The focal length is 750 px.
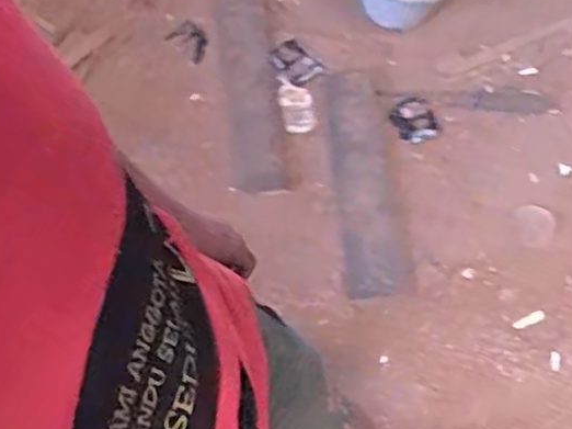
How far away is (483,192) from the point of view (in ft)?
5.471

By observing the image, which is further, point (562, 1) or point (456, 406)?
point (562, 1)

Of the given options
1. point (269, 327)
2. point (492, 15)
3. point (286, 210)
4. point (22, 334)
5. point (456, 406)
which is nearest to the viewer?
point (22, 334)

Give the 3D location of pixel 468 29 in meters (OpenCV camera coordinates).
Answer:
(0.454, -0.461, 1.872)

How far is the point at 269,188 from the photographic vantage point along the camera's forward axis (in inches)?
67.97

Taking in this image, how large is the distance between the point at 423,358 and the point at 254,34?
3.030 ft

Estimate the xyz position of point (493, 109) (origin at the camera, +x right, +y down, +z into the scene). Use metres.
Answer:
(0.485, -0.245, 1.748)

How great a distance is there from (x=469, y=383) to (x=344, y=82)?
77.4 centimetres

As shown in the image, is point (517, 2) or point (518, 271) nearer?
point (518, 271)

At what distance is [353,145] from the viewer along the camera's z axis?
1740 mm

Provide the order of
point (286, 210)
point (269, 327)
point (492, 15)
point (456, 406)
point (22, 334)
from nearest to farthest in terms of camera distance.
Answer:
point (22, 334) → point (269, 327) → point (456, 406) → point (286, 210) → point (492, 15)

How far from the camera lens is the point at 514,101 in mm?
1762

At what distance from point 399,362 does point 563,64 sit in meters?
0.867

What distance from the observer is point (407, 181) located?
5.543 ft

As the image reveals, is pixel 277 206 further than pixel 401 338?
Yes

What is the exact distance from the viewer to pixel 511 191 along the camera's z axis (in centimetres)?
167.1

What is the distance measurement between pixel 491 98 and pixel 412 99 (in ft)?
0.609

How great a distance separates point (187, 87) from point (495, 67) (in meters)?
0.760

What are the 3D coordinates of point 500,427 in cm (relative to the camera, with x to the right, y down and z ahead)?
(42.0, 41.7, 145.3)

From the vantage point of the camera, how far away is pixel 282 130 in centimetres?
180.2

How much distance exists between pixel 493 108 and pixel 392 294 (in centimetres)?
52.3

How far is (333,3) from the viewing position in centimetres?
189.7

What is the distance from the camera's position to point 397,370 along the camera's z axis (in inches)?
59.52
